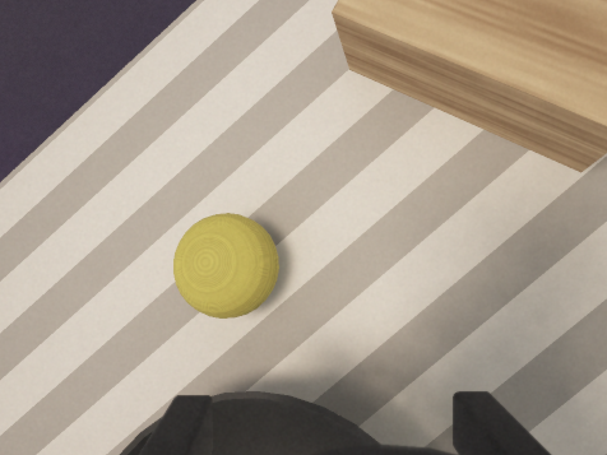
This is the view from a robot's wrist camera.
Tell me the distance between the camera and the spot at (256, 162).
about 31.0 cm
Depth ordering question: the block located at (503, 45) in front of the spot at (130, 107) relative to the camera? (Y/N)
Y
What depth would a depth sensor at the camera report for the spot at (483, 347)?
about 26.8 cm
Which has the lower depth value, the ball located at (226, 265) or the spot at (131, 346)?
the ball located at (226, 265)
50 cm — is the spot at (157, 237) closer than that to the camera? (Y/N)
Y
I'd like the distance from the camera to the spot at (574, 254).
about 26.4 cm
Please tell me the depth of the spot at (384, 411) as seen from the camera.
about 27.5 cm
